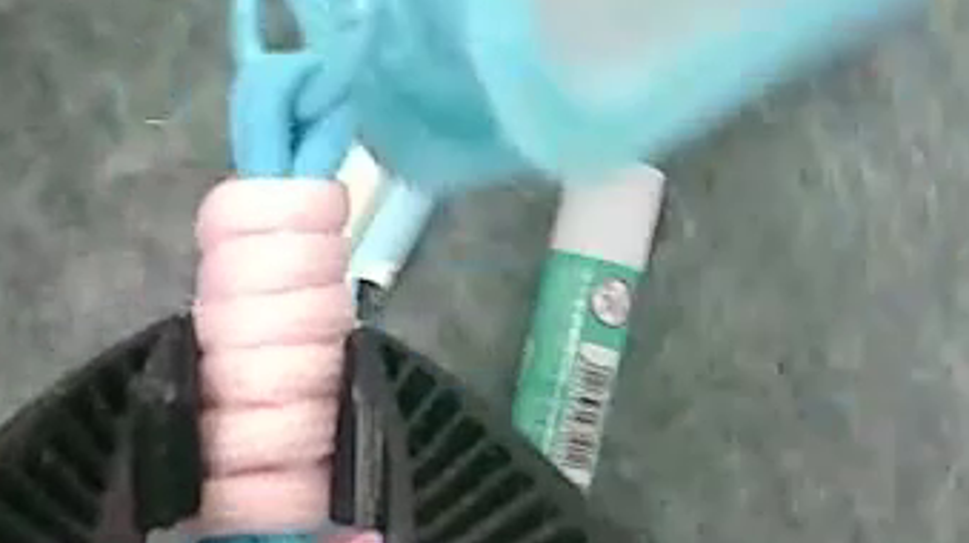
**How wide is the pink tag, for grasping purposes?**
Around 15 millimeters

**the depth at the pink tag?**
Around 135 millimeters

**So how long's the pink tag?**
Around 36 millimeters

**At what distance from the camera does the green marker appear?**
Around 278 millimeters

